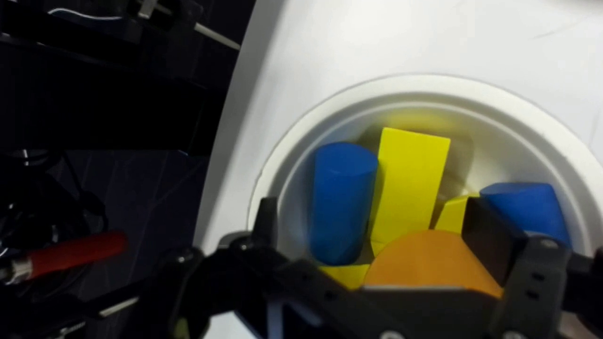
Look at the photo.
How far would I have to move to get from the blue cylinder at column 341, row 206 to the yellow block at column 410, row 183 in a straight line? 1.4 inches
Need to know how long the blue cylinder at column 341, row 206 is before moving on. 2.4 inches
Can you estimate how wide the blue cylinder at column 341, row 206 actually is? 1.2 inches
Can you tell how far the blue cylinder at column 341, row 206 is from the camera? 6.4 inches
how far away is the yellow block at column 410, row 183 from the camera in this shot 6.5 inches
